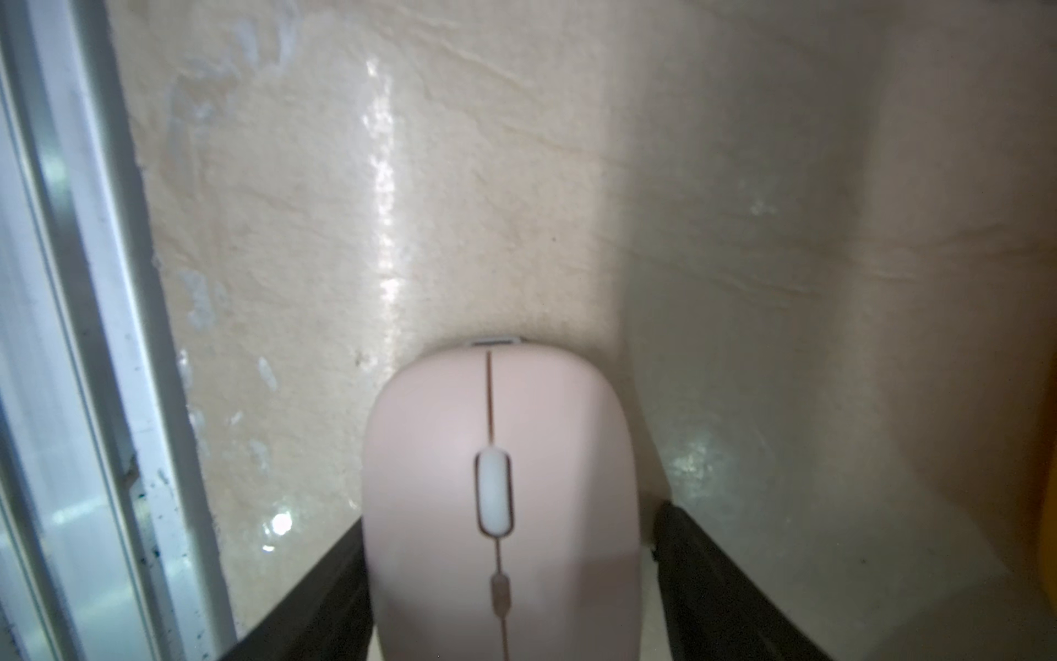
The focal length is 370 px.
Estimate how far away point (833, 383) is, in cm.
8.8
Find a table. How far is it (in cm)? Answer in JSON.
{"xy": [399, 172], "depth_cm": 7.7}
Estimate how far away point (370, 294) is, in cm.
8.4
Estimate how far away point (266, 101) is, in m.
0.074
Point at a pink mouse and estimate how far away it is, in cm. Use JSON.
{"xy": [497, 434], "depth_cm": 6.9}
